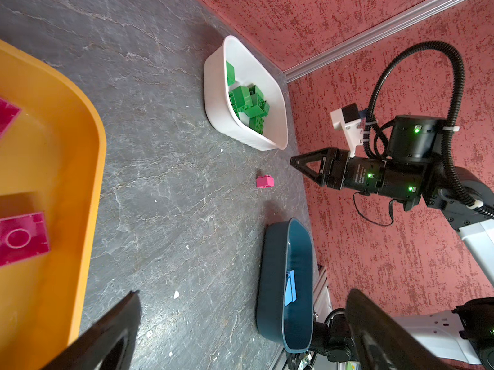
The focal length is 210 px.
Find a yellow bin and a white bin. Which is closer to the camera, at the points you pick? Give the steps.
Yellow bin: pixel (15, 307), depth ≈ 16.1 cm
White bin: pixel (251, 72), depth ≈ 46.5 cm
Compare the depths: 16.1 < 46.5
Closer to the camera: yellow bin
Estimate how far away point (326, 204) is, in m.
0.812
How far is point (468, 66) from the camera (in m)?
0.572
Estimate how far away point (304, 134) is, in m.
0.834
